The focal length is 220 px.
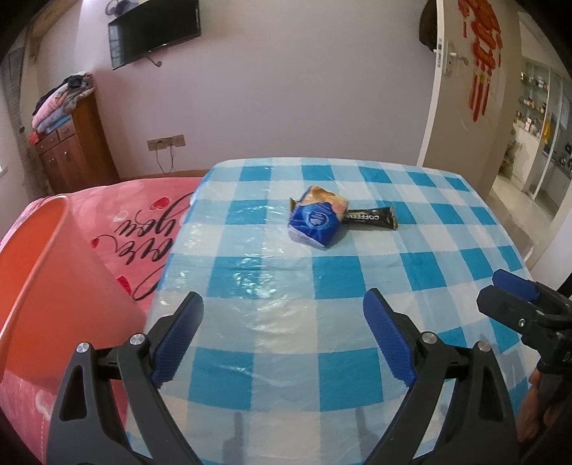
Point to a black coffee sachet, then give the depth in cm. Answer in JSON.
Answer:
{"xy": [372, 218], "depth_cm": 27.8}

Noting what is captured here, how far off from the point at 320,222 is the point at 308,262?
5.1cm

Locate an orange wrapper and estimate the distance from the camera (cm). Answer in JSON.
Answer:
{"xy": [323, 196], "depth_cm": 28.0}

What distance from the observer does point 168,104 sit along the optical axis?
1173 mm

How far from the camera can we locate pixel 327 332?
188 mm

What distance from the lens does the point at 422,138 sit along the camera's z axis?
121.3 cm

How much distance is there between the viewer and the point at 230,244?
10.57 inches

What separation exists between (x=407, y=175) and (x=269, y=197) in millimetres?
292

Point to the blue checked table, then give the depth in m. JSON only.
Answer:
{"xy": [321, 307], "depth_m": 0.207}

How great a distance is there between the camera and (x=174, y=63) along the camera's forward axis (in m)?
0.96

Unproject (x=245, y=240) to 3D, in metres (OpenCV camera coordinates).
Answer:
(-0.047, 0.009, 0.274)

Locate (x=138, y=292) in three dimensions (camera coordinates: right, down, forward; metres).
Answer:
(-0.268, 0.109, 0.334)

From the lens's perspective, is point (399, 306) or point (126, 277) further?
point (126, 277)

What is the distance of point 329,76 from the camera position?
1028 millimetres

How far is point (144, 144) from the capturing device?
54.35 inches

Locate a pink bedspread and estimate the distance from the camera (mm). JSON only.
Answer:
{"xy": [143, 221], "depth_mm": 470}

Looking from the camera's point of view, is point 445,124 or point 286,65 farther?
point 286,65

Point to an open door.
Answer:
[472,89]

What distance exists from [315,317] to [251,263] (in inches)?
3.77

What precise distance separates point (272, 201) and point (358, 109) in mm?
1203

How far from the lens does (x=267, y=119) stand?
1264 mm

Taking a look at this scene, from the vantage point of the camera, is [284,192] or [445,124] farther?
[445,124]

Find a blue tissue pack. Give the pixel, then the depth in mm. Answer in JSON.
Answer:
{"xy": [314, 222], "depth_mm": 263}
